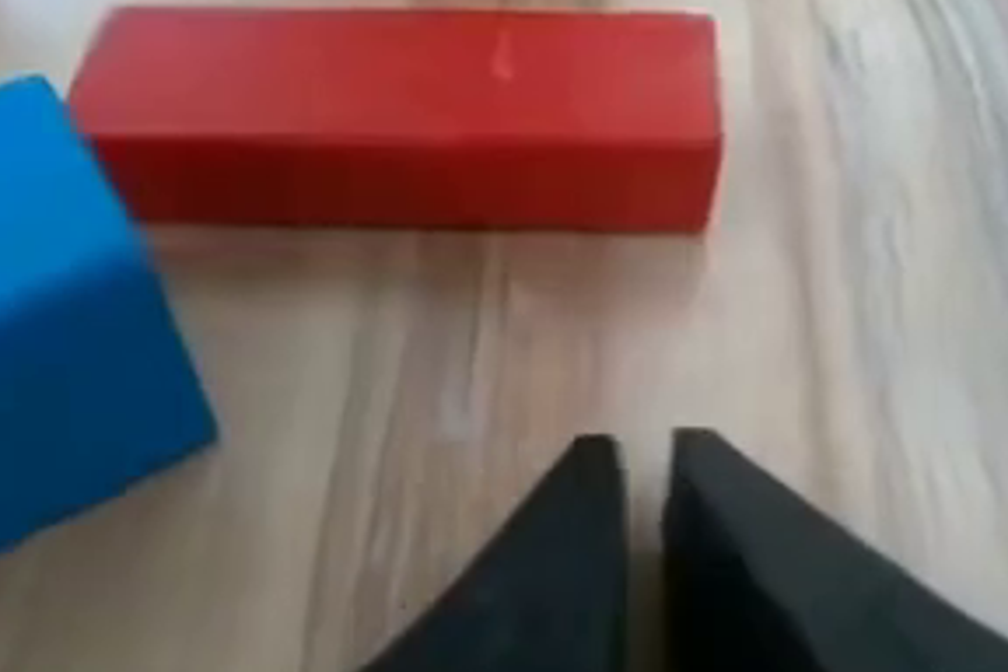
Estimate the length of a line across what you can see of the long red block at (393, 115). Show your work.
Physical size ≈ 2.6 cm
Edges: (392, 229), (395, 9)
Apparent size = sqrt((395 - 392)^2 + (229 - 9)^2) = 220 px
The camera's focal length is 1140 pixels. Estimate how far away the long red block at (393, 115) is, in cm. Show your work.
Distance from the camera = focal length * physical size / apparent size = 1140 * 2.6 / 220 = 13.5 cm
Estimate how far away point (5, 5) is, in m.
0.167
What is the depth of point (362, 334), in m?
0.128
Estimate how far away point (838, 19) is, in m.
0.162
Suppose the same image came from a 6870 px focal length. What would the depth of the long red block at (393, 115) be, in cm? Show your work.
Distance from the camera = focal length * physical size / apparent size = 6870 * 2.6 / 220 = 81.2 cm
